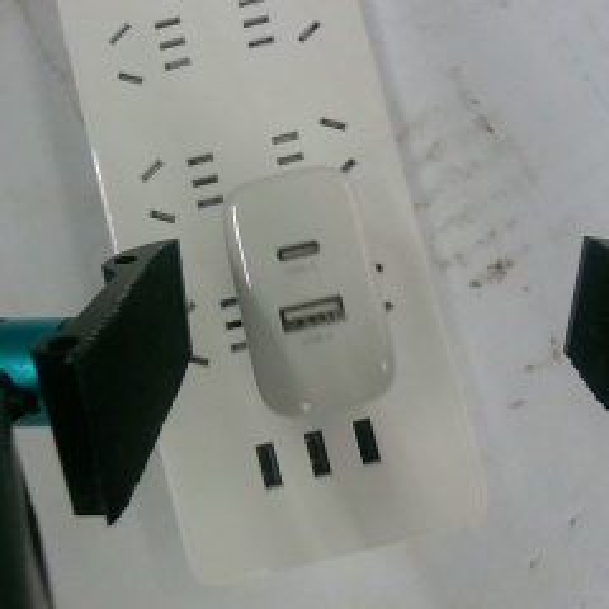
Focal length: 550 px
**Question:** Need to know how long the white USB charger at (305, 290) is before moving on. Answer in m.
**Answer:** Approx. 0.068 meters

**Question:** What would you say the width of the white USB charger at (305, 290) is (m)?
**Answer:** Approx. 0.038 meters

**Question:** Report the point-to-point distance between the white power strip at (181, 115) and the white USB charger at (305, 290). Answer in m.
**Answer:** Approx. 0.063 meters

